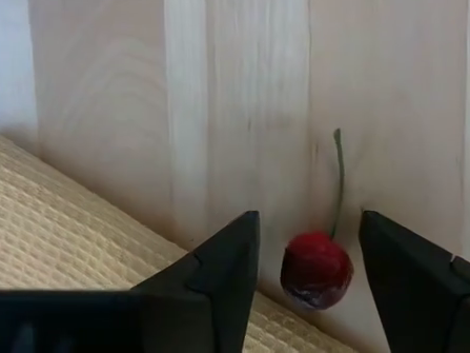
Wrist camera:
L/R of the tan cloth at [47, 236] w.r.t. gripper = left
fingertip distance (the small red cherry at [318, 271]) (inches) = 0.7
